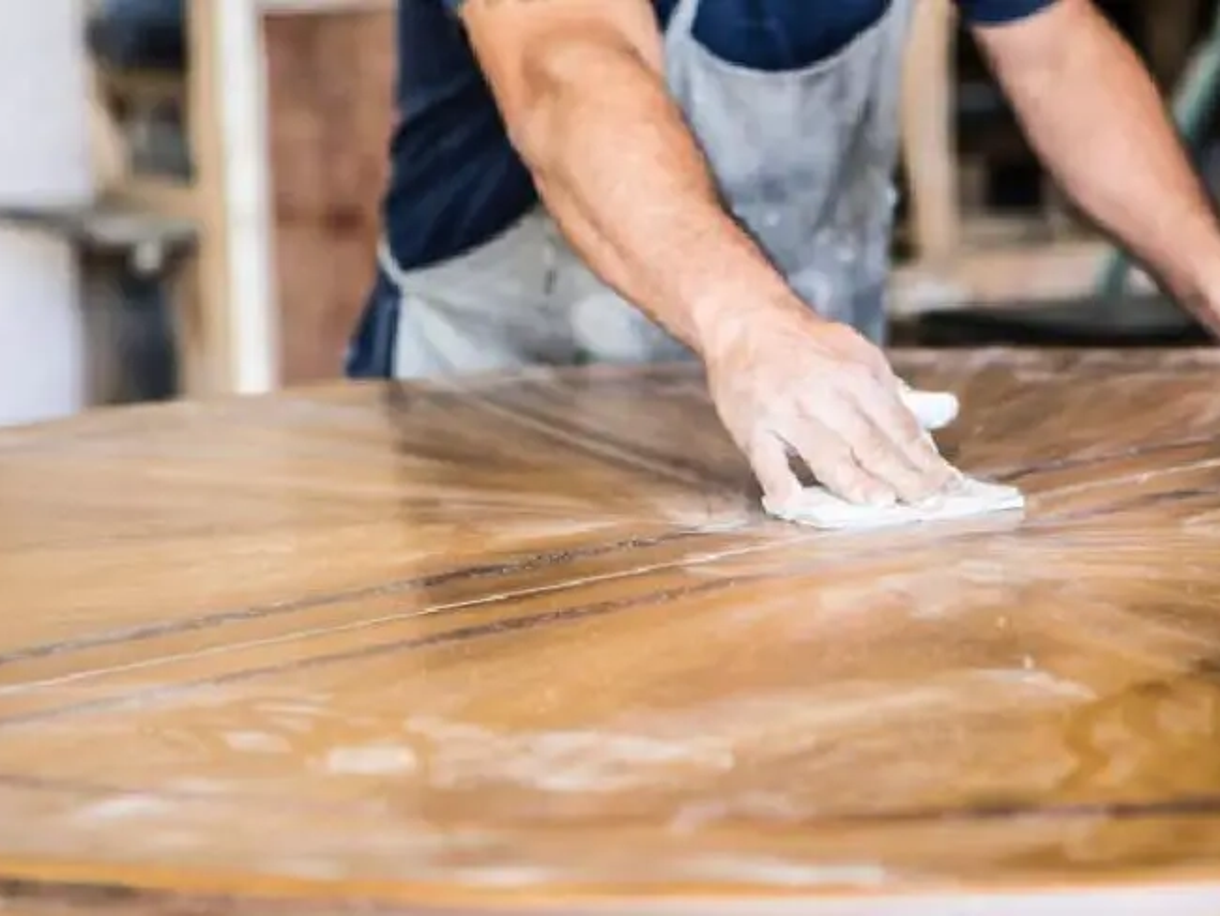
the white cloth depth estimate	2.1 m
